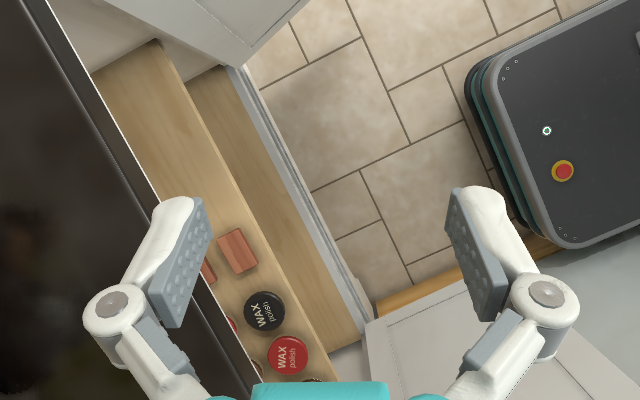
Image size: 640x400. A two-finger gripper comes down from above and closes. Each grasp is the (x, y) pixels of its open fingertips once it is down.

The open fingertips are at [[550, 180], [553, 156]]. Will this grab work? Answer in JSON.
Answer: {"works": false, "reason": "slips"}

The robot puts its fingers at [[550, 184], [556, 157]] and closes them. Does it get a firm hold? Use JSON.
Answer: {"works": false, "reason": "slips"}

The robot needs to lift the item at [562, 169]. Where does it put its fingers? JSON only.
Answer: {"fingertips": [[559, 183], [567, 158]]}

